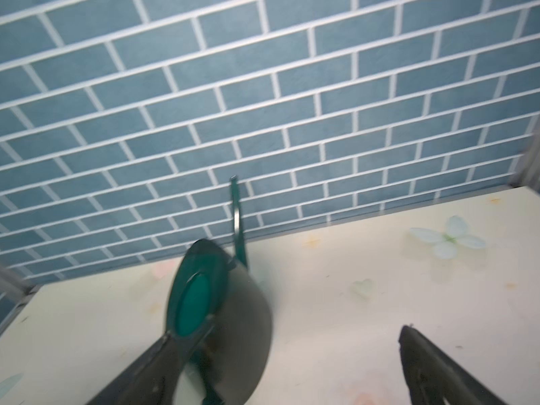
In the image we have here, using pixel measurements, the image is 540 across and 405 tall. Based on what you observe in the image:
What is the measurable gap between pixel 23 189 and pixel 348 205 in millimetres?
660

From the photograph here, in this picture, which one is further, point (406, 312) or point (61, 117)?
point (61, 117)

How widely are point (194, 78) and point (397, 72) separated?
0.32 m

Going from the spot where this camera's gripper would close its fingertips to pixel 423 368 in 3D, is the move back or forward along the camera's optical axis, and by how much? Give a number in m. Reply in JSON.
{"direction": "back", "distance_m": 0.028}

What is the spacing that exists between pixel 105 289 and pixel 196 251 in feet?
1.24

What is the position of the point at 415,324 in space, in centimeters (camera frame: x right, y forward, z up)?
(20.9, 31.0, -16.4)

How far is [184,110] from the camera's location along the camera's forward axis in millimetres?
396

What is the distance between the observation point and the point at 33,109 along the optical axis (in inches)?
15.63

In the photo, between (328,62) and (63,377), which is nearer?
(328,62)

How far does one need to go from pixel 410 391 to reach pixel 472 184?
0.57 m

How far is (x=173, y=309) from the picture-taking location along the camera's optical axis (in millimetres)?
264

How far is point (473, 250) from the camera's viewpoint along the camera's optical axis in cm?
36.9

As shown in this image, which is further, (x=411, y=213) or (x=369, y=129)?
(x=411, y=213)

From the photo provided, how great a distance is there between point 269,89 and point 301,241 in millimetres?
280

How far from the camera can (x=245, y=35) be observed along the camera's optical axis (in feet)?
1.10

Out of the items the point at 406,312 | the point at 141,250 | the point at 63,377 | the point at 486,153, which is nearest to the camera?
the point at 406,312

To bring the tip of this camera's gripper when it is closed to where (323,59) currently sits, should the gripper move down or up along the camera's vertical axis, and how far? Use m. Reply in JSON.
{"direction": "up", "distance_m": 0.255}

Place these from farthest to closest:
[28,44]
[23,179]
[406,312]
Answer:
1. [23,179]
2. [28,44]
3. [406,312]

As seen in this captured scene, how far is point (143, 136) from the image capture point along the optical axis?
42.4 centimetres

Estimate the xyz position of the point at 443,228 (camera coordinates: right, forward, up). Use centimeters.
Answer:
(33.5, 41.6, -4.7)

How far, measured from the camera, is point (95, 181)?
1.544 ft

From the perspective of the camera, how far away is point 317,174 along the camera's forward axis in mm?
456

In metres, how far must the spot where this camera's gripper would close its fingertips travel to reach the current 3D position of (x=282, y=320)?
0.30

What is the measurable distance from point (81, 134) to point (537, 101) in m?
0.81

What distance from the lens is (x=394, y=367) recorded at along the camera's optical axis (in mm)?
280

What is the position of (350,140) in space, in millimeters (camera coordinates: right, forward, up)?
(151, 416, 106)

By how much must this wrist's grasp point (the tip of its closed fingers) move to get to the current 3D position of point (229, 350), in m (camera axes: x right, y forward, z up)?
(-0.053, 0.172, -0.109)
